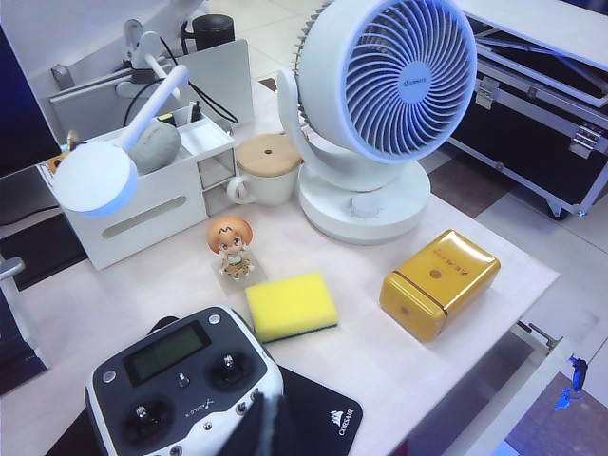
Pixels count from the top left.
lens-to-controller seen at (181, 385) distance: 0.430m
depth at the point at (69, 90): 0.620m
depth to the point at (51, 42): 0.667m
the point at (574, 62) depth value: 1.557m
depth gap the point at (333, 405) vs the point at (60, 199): 0.132m
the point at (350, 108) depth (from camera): 0.486m
